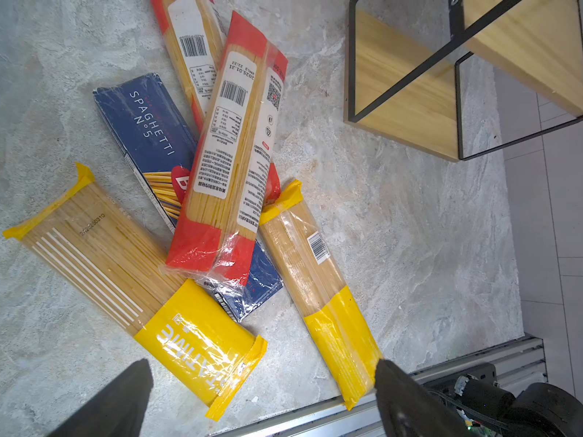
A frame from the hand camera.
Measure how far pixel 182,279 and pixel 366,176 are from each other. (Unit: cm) 32.9 cm
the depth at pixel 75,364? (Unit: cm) 21.0 cm
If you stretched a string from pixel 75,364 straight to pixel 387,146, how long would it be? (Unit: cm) 52.7 cm
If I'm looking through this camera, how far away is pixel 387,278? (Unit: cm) 42.6 cm
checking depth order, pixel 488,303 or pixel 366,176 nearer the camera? pixel 366,176
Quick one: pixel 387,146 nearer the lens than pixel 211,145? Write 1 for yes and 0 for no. 0
